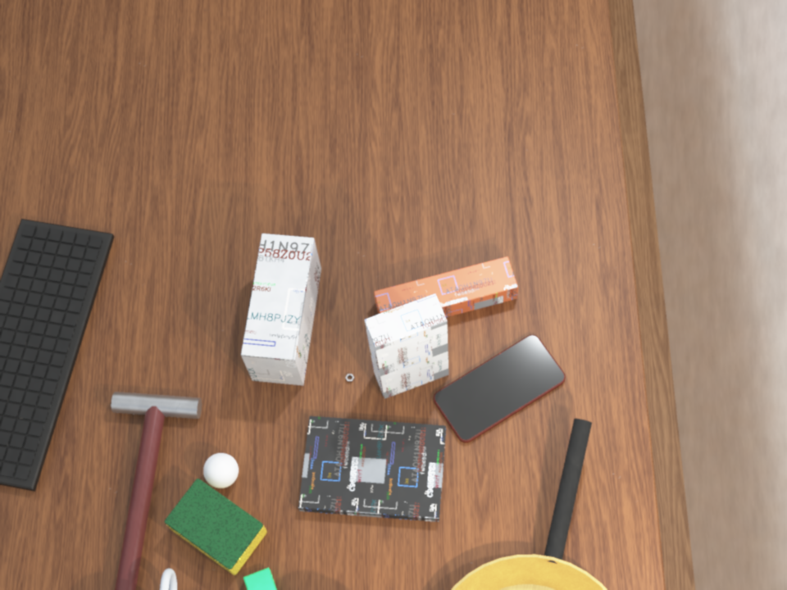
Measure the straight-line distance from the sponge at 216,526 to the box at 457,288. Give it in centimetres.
42
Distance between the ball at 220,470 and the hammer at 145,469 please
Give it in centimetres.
10
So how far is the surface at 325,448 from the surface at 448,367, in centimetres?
18
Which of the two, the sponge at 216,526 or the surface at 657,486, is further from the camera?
surface at 657,486
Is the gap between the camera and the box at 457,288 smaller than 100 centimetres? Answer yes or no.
no
